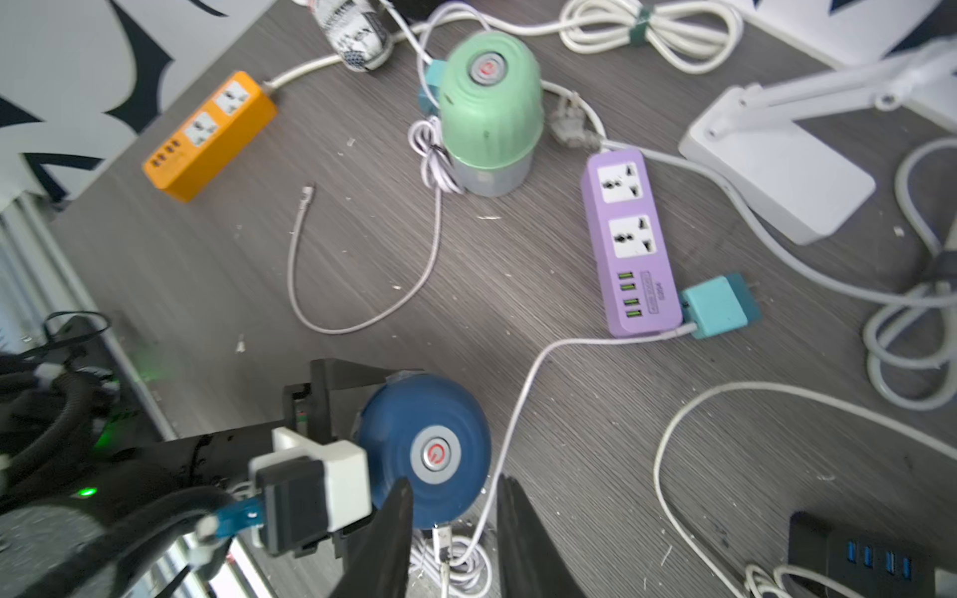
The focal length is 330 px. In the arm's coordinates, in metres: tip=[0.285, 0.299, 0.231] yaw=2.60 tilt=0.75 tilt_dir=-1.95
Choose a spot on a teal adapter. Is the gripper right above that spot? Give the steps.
Teal adapter: pixel (717, 306)
Going straight down, the gripper lands at: (500, 431)
Error right in the picture ≈ 0.182 m
Error up in the picture ≈ 0.094 m
Picture right, in the arm's axes = (cos(yaw), sin(yaw)) = (cos(2.60), sin(2.60)) = (-0.857, 0.516)
Picture up, in the arm's axes = (-sin(yaw), cos(yaw)) = (-0.516, -0.857)
Move = error right × picture right + error up × picture up = 0.182 × (-0.857, 0.516) + 0.094 × (-0.516, -0.857) = (-0.204, 0.013) m
Target = tip + move = (0.285, 0.299) + (-0.204, 0.013) = (0.081, 0.312) m
Length of the move = √((-0.204)² + 0.013²) = 0.204 m
Lined up (within 0.02 m)? 0.204 ≥ 0.02, so no
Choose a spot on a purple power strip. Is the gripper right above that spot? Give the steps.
Purple power strip: pixel (629, 238)
Going straight down, the gripper lands at: (500, 431)
Error right in the picture ≈ 0.119 m
Error up in the picture ≈ 0.152 m
Picture right, in the arm's axes = (cos(yaw), sin(yaw)) = (cos(2.60), sin(2.60)) = (-0.857, 0.516)
Picture up, in the arm's axes = (-sin(yaw), cos(yaw)) = (-0.516, -0.857)
Move = error right × picture right + error up × picture up = 0.119 × (-0.857, 0.516) + 0.152 × (-0.516, -0.857) = (-0.180, -0.069) m
Target = tip + move = (0.285, 0.299) + (-0.180, -0.069) = (0.105, 0.230) m
Length of the move = √((-0.180)² + (-0.069)²) = 0.193 m
Lined up (within 0.02 m)? 0.193 ≥ 0.02, so no
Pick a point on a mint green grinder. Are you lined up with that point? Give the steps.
Mint green grinder: pixel (489, 103)
Going straight down, the gripper lands at: (500, 431)
Error right in the picture ≈ 0.004 m
Error up in the picture ≈ 0.221 m
Picture right, in the arm's axes = (cos(yaw), sin(yaw)) = (cos(2.60), sin(2.60)) = (-0.857, 0.516)
Picture up, in the arm's axes = (-sin(yaw), cos(yaw)) = (-0.516, -0.857)
Move = error right × picture right + error up × picture up = 0.004 × (-0.857, 0.516) + 0.221 × (-0.516, -0.857) = (-0.117, -0.187) m
Target = tip + move = (0.285, 0.299) + (-0.117, -0.187) = (0.168, 0.112) m
Length of the move = √((-0.117)² + (-0.187)²) = 0.221 m
Lined up (within 0.02 m)? 0.221 ≥ 0.02, so no
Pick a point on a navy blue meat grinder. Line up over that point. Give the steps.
Navy blue meat grinder: pixel (425, 450)
Going straight down, the gripper lands at: (500, 431)
Error right in the picture ≈ -0.044 m
Error up in the picture ≈ -0.005 m
Picture right, in the arm's axes = (cos(yaw), sin(yaw)) = (cos(2.60), sin(2.60)) = (-0.857, 0.516)
Picture up, in the arm's axes = (-sin(yaw), cos(yaw)) = (-0.516, -0.857)
Move = error right × picture right + error up × picture up = -0.044 × (-0.857, 0.516) + (-0.005) × (-0.516, -0.857) = (0.040, -0.018) m
Target = tip + move = (0.285, 0.299) + (0.040, -0.018) = (0.325, 0.281) m
Length of the move = √(0.040² + (-0.018)²) = 0.044 m
Already lined up (within 0.02 m)? 0.044 ≥ 0.02, so no
